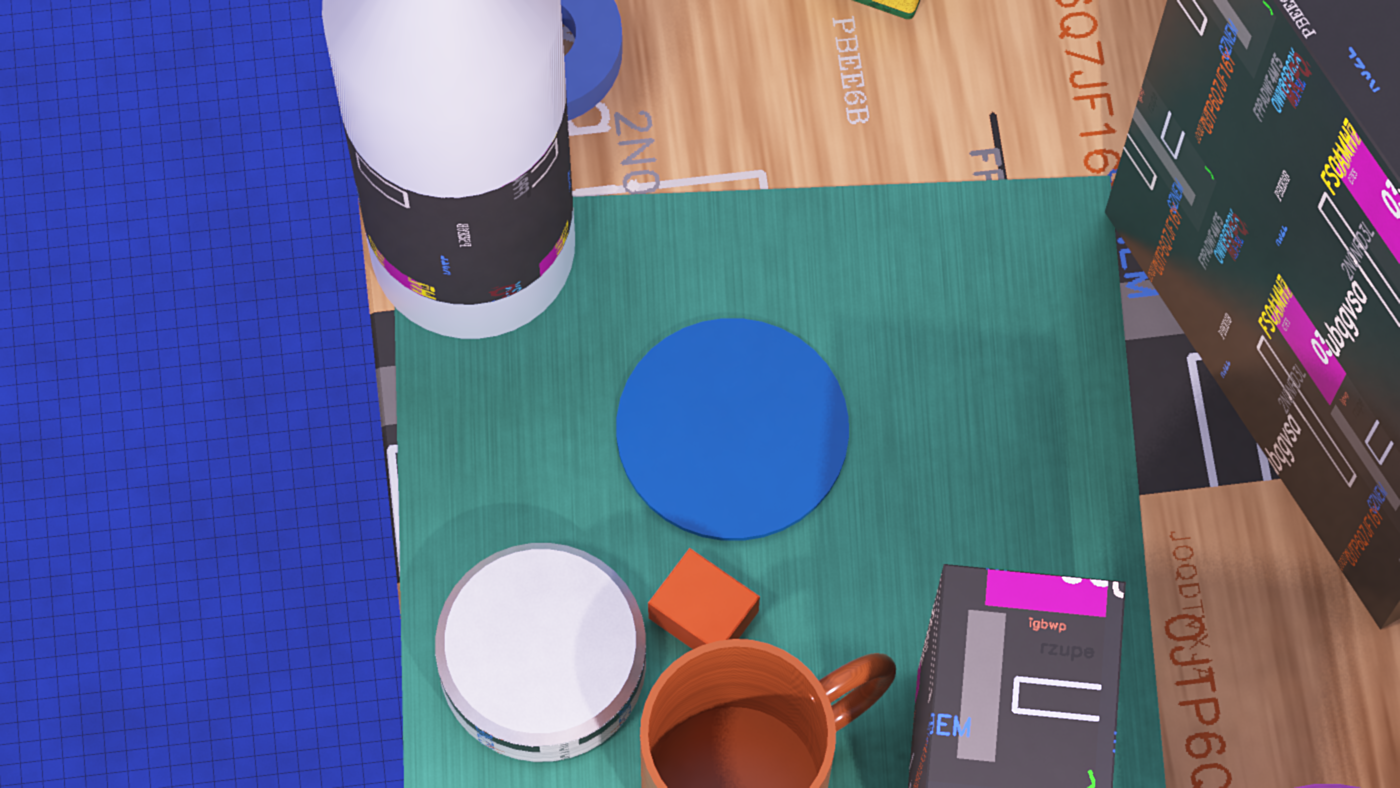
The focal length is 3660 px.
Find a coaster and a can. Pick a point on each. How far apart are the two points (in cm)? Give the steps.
Coaster: at (732, 429), depth ≈ 153.8 cm
Can: at (541, 652), depth ≈ 147.3 cm
Difference across the image ≈ 11.8 cm
Depth difference = 153.8 - 147.3 = 6.5 cm
Distance = sqrt(difference across the image^2 + depth difference^2) = sqrt(11.8^2 + 6.5^2) = 13.5 cm
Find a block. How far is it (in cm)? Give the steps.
Position in the image: (702, 603)
Edges: (680, 640), (726, 574)
Apparent span = sqrt((726 - 680)^2 + (640 - 574)^2) = 80 px
Actual span ≈ 3.3 cm
Distance = focal length * actual span / apparent span = 3660 * 3.3 / 80 = 151.0 cm
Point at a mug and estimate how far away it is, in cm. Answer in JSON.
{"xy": [751, 717], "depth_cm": 149.7}
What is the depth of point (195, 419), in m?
2.453
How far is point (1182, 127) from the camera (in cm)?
143.4
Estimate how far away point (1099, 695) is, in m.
1.348
